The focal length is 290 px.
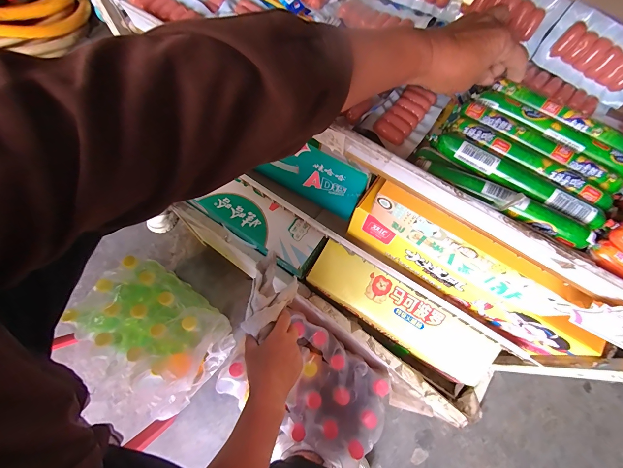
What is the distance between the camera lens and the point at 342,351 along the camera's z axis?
630 mm

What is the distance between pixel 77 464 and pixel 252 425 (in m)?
0.186

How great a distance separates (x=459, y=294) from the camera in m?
0.438

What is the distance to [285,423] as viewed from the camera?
0.582m

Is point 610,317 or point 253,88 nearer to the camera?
point 253,88

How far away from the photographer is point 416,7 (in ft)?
1.293

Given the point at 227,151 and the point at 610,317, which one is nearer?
the point at 227,151

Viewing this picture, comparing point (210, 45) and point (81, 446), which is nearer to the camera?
point (210, 45)

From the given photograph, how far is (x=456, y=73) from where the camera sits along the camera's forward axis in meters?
0.266

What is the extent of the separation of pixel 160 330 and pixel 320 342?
353 mm

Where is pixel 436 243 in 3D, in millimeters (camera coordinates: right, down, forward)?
(159, 12, 365)

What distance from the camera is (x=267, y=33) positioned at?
0.185 meters

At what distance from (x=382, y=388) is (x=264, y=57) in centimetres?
63.2

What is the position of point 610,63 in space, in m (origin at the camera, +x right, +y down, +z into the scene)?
(0.347, -0.197, 0.333)

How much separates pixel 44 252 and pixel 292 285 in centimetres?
35.8

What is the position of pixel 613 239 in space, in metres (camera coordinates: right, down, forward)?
(0.249, 0.005, 0.237)

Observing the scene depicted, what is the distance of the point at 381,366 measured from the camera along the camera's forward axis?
69.9 cm

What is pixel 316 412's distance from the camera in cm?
65.6

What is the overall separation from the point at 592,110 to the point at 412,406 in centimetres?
52.4

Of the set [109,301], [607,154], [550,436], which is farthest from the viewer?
[550,436]

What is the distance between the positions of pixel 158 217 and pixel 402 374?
830 mm

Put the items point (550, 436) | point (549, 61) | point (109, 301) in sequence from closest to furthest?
point (549, 61) < point (109, 301) < point (550, 436)

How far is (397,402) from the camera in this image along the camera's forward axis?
0.536m
